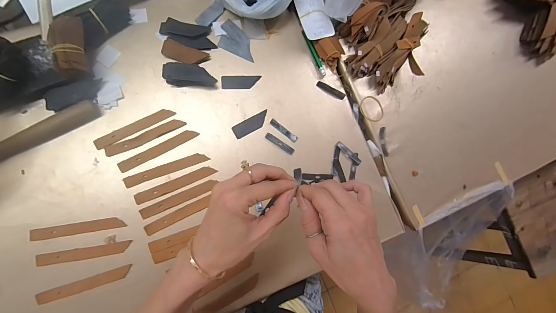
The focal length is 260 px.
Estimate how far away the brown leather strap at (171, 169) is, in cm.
41.1
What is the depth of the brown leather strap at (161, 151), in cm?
41.1
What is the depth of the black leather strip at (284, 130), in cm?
43.6
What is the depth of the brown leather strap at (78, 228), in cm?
38.5
